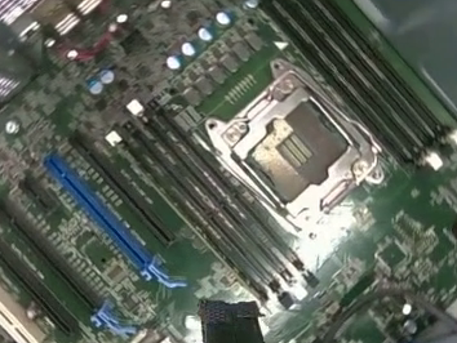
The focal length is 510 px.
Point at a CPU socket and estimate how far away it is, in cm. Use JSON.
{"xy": [291, 145], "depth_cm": 32.4}
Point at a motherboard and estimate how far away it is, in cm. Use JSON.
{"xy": [220, 137], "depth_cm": 32.1}
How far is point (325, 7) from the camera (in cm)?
32.3
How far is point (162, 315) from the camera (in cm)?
32.1
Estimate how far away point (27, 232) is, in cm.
31.0
